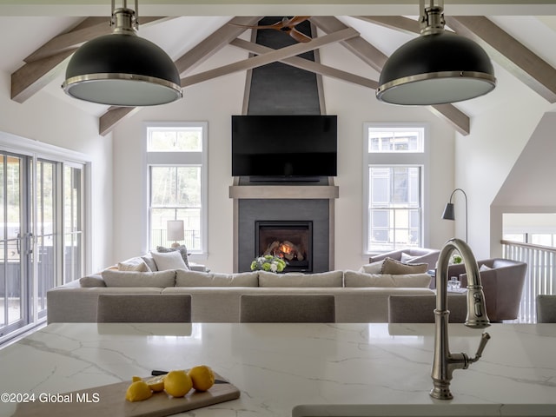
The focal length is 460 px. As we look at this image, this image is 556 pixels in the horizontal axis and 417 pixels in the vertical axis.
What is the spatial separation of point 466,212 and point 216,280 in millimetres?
5003

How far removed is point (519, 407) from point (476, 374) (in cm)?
24

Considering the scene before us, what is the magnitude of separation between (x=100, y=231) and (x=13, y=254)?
2.50 m

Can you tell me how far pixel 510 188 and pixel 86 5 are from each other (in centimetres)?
566

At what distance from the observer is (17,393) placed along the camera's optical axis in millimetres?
1366

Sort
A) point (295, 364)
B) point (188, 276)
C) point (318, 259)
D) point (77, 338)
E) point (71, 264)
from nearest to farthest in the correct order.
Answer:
point (295, 364)
point (77, 338)
point (188, 276)
point (71, 264)
point (318, 259)

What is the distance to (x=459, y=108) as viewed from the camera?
727cm

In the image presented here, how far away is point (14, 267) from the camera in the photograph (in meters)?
4.99

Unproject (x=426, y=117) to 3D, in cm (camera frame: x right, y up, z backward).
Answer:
(259, 158, -801)

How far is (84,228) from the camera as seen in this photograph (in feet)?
22.8

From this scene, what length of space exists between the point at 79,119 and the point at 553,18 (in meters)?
5.88

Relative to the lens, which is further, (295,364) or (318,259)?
(318,259)

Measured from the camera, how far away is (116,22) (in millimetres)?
1639

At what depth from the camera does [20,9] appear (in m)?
3.02

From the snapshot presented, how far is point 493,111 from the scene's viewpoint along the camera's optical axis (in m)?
6.50

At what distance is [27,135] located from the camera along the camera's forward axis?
16.9 feet

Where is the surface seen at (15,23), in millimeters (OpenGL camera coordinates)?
(-2469, 1742, -4309)

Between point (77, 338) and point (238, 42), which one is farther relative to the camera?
point (238, 42)

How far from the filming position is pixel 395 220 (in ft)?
26.7

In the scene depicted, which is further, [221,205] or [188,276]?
[221,205]

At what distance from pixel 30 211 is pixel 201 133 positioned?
3407mm

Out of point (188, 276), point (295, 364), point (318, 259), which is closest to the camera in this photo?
point (295, 364)

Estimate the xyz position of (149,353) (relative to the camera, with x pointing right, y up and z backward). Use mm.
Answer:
(-492, -556, -1763)
